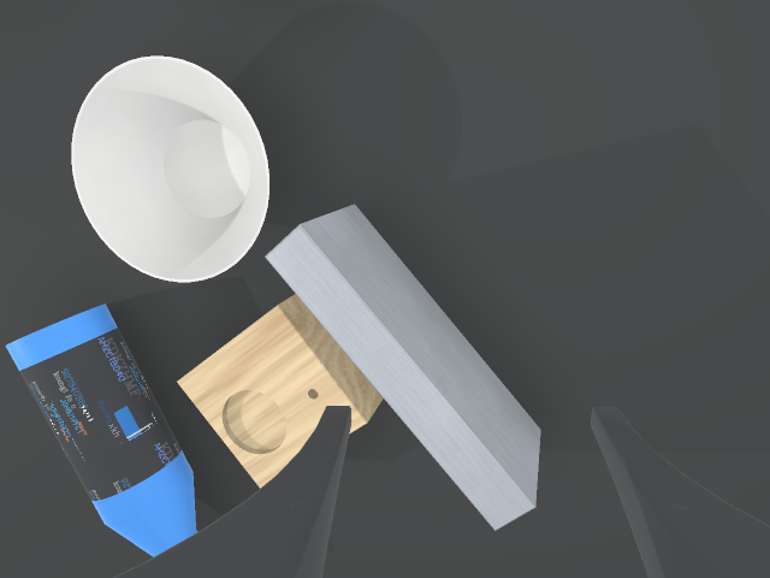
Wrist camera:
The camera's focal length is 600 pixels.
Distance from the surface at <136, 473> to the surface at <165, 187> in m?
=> 0.15
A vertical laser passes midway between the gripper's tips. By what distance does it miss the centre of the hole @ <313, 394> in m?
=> 0.11
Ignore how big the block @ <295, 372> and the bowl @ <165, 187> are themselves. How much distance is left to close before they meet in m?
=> 0.03
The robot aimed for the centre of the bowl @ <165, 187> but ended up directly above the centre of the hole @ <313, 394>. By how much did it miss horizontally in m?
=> 0.13
